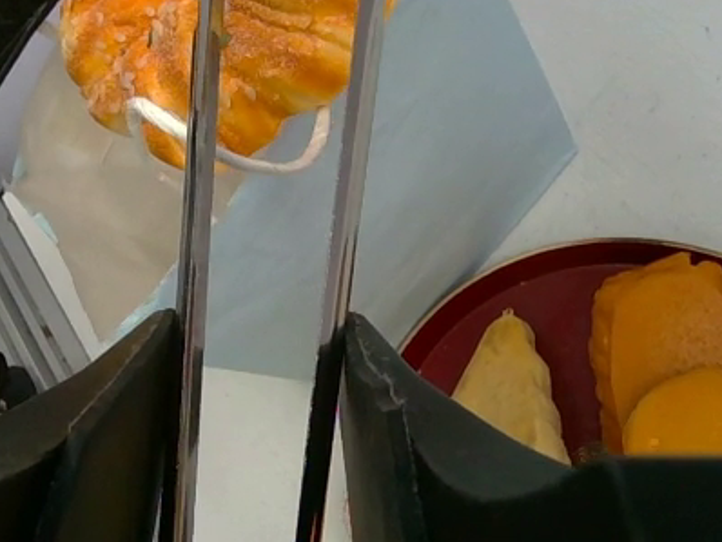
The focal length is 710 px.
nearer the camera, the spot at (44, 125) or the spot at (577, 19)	The spot at (44, 125)
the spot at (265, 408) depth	52.8 cm
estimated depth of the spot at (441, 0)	26.8 cm
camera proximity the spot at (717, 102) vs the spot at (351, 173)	The spot at (351, 173)
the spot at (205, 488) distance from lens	53.3 cm
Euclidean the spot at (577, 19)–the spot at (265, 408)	35.4 cm
